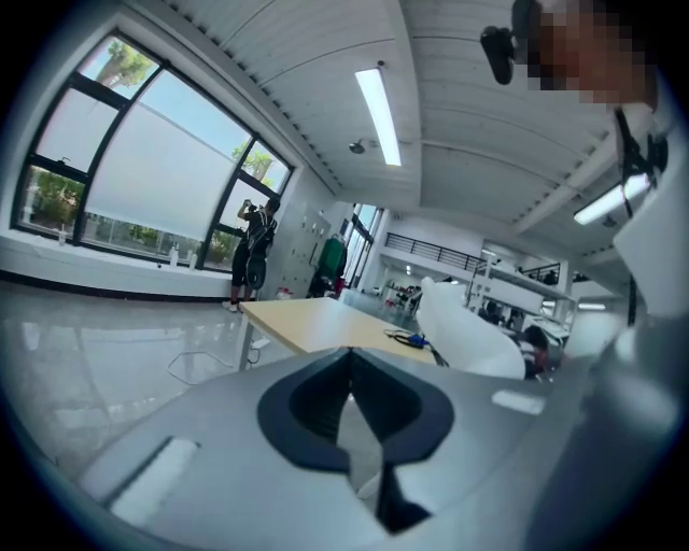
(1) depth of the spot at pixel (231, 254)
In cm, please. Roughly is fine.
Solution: 229 cm
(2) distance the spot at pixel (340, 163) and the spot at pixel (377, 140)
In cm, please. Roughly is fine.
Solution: 98 cm
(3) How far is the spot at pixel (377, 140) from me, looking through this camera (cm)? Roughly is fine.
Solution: 187 cm
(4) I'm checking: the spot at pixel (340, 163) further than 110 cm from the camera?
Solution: Yep
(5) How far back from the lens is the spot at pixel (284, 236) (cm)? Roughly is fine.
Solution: 248 cm
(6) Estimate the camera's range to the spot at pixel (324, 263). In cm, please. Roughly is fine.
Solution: 382 cm
